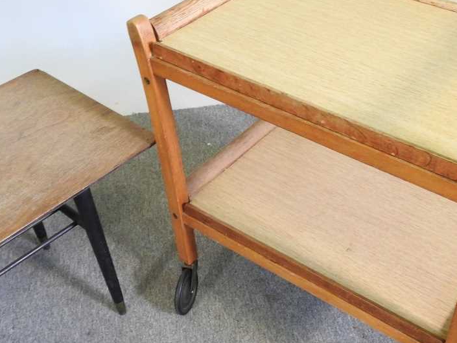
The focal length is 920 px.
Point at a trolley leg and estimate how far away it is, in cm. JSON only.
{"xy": [168, 157], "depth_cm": 155.7}
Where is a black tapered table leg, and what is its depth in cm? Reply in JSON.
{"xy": [99, 245], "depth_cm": 163.3}
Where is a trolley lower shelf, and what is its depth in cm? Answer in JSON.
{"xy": [349, 224], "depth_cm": 159.8}
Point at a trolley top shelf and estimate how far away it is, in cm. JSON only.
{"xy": [390, 68], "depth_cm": 138.5}
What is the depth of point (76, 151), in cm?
156.4
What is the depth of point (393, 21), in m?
1.493
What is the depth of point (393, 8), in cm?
152.8
